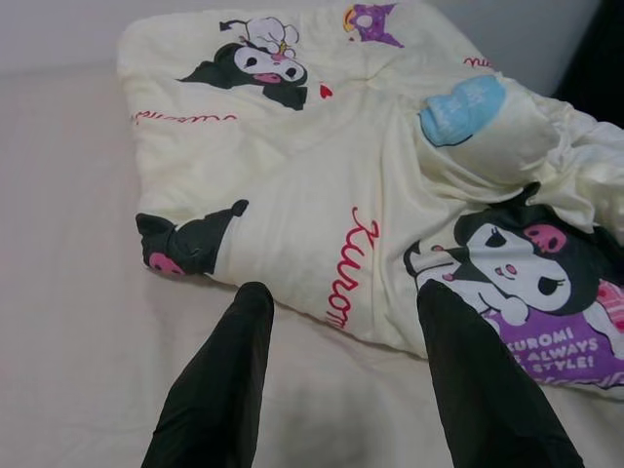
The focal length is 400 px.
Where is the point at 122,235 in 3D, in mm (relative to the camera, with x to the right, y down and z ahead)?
(-227, 1, 467)

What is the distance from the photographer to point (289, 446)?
0.330m

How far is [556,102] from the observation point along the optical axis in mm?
432

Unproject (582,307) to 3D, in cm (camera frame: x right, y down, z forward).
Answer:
(23.0, 6.3, 34.1)

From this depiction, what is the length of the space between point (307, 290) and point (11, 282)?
326mm

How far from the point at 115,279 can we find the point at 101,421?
14.7 cm

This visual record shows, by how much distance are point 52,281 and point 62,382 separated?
0.121 metres

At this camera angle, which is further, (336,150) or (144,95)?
(144,95)

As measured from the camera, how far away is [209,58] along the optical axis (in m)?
0.628

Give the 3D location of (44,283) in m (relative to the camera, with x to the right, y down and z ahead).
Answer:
(-0.291, 0.052, 0.425)

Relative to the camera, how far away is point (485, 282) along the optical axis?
0.357 meters

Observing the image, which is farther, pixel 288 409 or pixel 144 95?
pixel 144 95

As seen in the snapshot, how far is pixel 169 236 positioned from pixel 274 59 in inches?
15.70

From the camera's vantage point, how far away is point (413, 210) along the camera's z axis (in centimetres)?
37.5

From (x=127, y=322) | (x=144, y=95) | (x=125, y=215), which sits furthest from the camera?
(x=144, y=95)

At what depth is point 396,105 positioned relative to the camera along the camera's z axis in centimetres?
42.8

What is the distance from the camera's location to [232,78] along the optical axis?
606 mm

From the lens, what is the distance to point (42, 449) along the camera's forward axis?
0.325 m

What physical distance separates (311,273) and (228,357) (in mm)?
286

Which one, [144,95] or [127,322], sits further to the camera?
[144,95]

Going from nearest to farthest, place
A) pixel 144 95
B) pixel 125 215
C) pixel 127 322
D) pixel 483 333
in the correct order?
pixel 483 333 → pixel 127 322 → pixel 125 215 → pixel 144 95

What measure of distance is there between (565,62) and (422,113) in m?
0.866

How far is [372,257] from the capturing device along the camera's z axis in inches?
13.97
